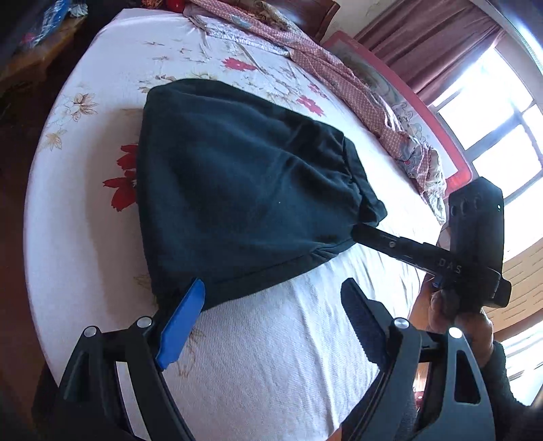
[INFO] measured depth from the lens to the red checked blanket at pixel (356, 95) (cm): 76.3
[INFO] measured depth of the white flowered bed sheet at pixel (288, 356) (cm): 16.4
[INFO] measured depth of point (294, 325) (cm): 18.2
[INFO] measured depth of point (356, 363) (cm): 20.4
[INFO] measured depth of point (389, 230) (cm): 40.2
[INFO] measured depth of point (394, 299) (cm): 31.2
